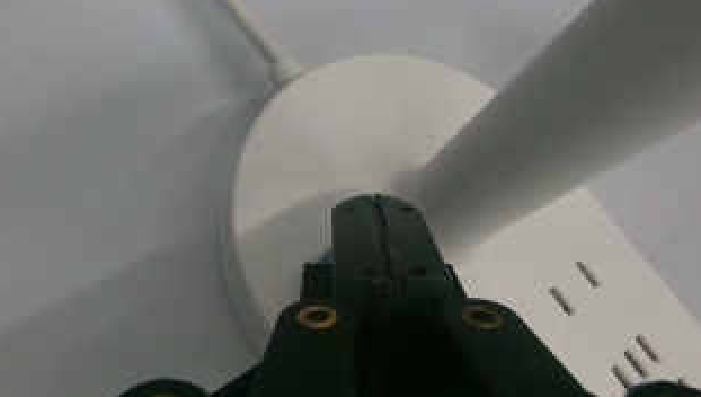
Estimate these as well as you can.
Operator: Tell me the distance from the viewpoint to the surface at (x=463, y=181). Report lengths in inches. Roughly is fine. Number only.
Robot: 3
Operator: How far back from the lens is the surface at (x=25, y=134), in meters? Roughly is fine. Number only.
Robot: 0.13
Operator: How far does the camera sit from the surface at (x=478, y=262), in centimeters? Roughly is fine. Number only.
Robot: 12
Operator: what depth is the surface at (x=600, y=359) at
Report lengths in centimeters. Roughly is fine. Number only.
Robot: 12
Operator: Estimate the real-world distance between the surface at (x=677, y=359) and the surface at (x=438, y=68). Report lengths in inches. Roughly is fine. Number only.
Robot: 4
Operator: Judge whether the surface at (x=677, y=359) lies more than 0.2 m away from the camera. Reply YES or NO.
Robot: NO
